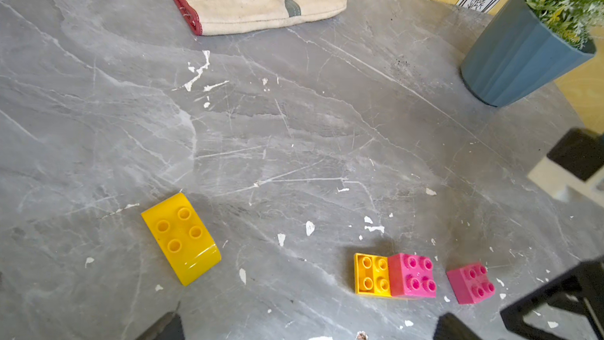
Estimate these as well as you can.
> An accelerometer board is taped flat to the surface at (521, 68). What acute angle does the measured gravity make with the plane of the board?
8 deg.
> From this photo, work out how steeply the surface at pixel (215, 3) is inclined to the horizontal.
6 deg.
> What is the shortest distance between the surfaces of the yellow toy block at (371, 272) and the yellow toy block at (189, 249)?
12 cm.
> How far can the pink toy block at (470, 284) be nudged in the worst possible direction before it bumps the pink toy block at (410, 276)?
5 cm.
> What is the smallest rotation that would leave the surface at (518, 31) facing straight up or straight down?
80 deg.
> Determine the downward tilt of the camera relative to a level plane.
56 deg.
